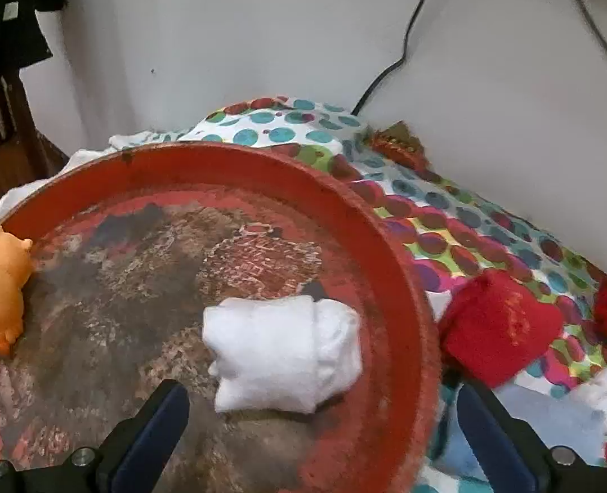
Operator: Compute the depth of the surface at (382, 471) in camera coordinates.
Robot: It's roughly 12.3 centimetres from the lens.
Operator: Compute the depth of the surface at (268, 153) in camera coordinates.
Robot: It's roughly 26.3 centimetres from the lens.
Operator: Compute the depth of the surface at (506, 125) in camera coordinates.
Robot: It's roughly 27.3 centimetres from the lens.
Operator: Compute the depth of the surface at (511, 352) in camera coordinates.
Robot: It's roughly 15.8 centimetres from the lens.
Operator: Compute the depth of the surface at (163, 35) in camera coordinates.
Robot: It's roughly 49.5 centimetres from the lens.
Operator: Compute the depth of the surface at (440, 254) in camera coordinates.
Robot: It's roughly 25.3 centimetres from the lens.
